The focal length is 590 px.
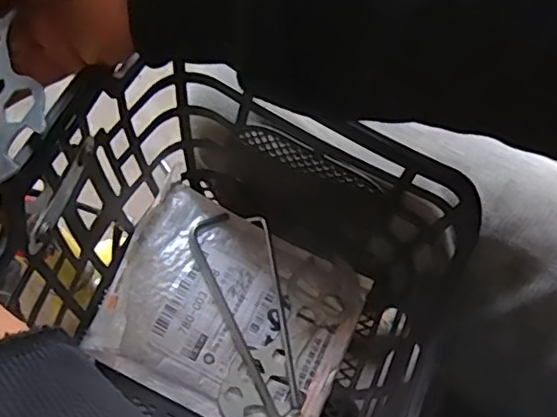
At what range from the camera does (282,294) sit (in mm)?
390

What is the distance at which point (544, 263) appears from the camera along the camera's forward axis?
34.3 cm

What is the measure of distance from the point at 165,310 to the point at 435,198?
176mm

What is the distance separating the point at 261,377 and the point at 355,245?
105mm

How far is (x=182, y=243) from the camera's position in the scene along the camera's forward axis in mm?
389

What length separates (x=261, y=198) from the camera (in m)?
0.401

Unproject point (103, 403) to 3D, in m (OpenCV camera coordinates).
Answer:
(-0.062, 0.069, 0.206)

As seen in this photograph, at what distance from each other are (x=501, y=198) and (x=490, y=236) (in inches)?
0.91

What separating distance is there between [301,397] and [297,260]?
0.299 ft

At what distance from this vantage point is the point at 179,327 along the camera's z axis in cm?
36.5

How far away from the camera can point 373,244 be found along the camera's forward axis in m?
0.384

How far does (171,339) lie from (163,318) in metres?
0.014

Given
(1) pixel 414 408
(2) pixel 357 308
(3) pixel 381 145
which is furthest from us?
(2) pixel 357 308

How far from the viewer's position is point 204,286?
1.241 feet

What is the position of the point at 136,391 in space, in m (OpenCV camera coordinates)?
(-0.085, 0.110, 0.350)

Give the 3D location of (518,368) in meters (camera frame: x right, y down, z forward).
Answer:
(0.143, 0.096, 0.358)

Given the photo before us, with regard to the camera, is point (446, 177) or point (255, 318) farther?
point (255, 318)

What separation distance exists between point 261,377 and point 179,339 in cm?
5.6

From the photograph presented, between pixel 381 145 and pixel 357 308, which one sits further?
pixel 357 308

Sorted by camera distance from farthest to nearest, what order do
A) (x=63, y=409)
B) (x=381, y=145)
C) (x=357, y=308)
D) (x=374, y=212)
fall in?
1. (x=357, y=308)
2. (x=374, y=212)
3. (x=381, y=145)
4. (x=63, y=409)

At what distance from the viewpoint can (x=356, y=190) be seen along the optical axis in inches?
13.67

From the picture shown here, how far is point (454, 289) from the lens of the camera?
35.3 cm
